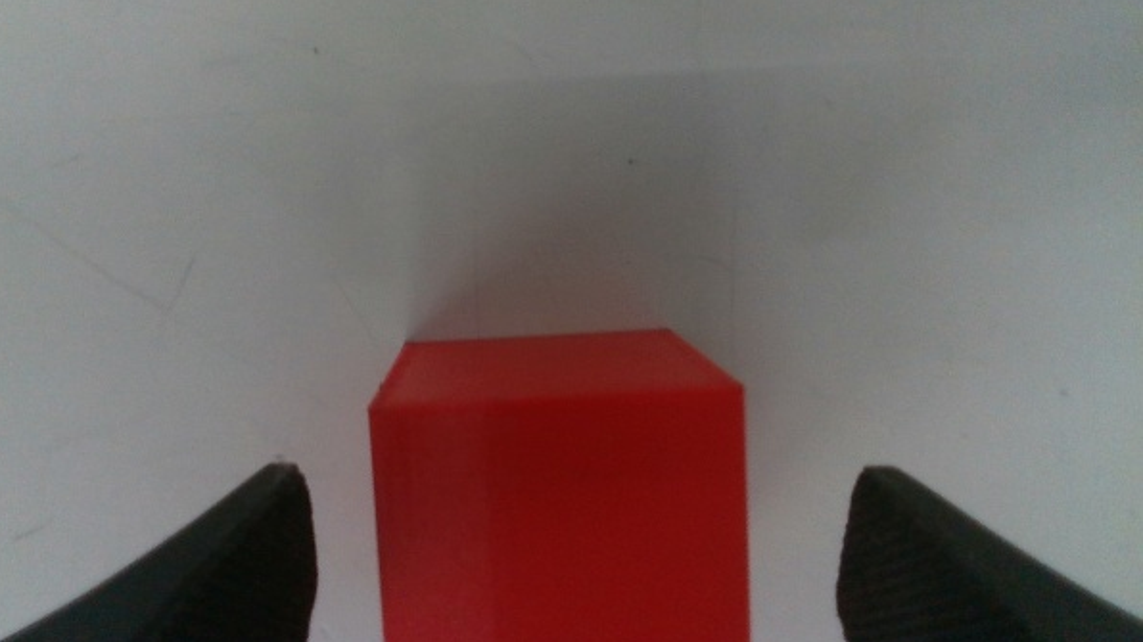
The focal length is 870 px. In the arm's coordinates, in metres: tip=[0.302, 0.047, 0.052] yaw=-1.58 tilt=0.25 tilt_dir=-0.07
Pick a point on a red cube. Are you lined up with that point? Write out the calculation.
Red cube: at (559, 489)
Spot straight below the gripper: (578, 536)
Error right in the picture ≈ -0.003 m
Error up in the picture ≈ 0.008 m
Picture right, in the arm's axes = (cos(yaw), sin(yaw)) = (cos(-1.58), sin(-1.58)) = (-0.009, -1.000)
Picture up, in the arm's axes = (-sin(yaw), cos(yaw)) = (1.000, -0.009)
Move = error right · picture right + error up · picture up = -0.003 · (-0.009, -1.000) + 0.008 · (1.000, -0.009) = (0.008, 0.003) m
Target = tip + move = (0.302, 0.047) + (0.008, 0.003) = (0.310, 0.050) m
Distance to move = √(0.008² + 0.003²) = 0.009 m
Lined up (within 0.02 m)? 0.009 < 0.02, so yes
